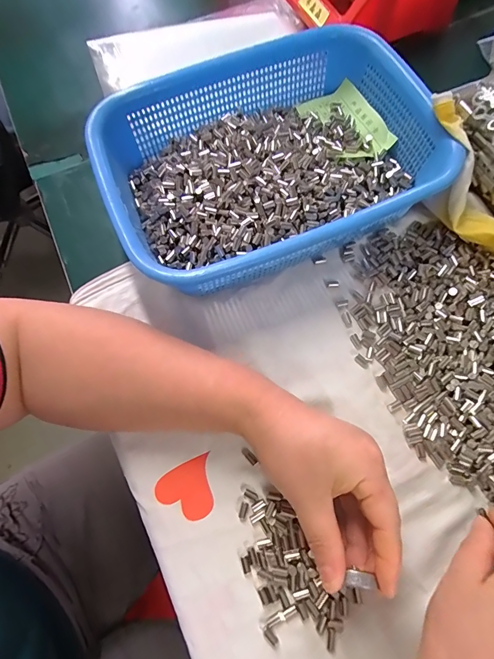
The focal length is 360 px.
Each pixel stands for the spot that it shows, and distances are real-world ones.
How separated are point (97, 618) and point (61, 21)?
0.710 metres

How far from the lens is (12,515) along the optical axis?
39.5cm

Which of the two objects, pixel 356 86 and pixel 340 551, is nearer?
pixel 340 551

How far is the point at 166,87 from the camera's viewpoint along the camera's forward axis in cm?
33.2

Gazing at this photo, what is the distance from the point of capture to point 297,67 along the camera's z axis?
0.352m

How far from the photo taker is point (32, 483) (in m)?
0.422

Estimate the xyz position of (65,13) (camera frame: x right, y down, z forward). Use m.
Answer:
(-0.228, -0.397, 0.451)

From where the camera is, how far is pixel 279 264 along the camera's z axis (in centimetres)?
31.0

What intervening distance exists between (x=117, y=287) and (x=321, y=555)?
0.264 m

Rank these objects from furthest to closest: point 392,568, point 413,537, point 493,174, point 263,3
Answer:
point 263,3 → point 493,174 → point 413,537 → point 392,568

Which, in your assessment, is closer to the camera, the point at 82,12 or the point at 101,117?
the point at 101,117

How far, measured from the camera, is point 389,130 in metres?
0.354

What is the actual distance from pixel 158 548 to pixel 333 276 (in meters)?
0.265

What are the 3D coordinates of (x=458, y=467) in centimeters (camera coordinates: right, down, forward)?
(16.1, 10.5, 27.4)

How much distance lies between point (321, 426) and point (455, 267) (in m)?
0.197

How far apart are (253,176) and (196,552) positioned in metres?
0.305

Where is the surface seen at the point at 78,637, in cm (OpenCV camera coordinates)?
(-17.0, 31.0, 36.2)

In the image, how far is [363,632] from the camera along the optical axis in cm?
24.2

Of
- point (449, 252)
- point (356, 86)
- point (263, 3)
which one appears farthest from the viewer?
point (263, 3)

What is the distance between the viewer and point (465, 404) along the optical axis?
28.1 centimetres

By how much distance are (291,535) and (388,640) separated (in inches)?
3.43

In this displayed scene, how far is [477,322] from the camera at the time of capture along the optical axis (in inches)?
11.56

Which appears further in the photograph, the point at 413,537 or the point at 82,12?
the point at 82,12
